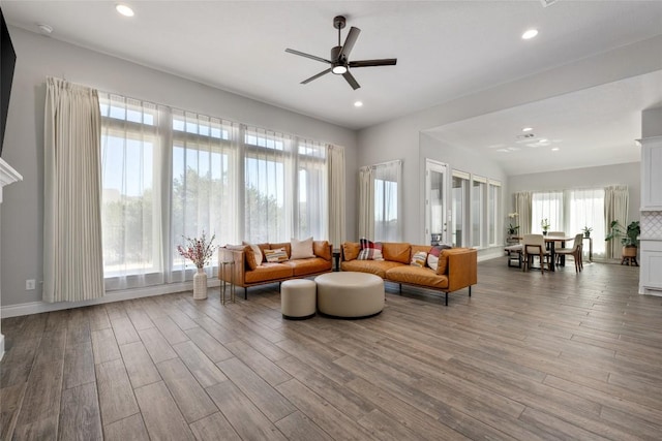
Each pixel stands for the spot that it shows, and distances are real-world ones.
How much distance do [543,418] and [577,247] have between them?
6.75 meters

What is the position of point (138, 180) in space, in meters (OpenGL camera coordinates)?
(-2.81, 0.59, -4.16)

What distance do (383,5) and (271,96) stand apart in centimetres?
281

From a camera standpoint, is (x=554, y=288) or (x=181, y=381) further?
(x=554, y=288)

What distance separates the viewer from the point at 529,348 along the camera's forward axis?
102 inches

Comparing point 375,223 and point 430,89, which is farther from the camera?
point 375,223

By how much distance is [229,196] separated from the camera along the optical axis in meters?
5.04

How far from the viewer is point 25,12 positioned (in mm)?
3162

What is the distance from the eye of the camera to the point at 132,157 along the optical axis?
4.13 meters

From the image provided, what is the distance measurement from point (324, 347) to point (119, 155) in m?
3.87

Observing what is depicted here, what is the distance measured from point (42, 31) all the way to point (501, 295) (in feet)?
23.3

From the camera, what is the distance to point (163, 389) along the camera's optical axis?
1.95 m

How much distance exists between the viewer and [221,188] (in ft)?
16.2

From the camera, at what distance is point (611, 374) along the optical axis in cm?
214

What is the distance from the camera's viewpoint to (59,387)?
6.48ft

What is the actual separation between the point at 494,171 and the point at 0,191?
34.9ft

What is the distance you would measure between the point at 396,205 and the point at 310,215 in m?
1.94

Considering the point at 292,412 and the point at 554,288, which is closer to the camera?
the point at 292,412

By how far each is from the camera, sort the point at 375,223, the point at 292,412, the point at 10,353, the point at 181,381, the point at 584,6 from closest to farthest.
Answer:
the point at 292,412, the point at 181,381, the point at 10,353, the point at 584,6, the point at 375,223

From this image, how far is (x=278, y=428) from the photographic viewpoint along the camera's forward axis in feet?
5.20

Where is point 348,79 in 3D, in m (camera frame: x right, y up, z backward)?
(0.21, 1.70, -3.43)

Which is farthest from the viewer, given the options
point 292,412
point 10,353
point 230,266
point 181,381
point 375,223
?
point 375,223

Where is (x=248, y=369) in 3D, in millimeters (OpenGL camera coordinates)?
(-640, -1159, -2219)
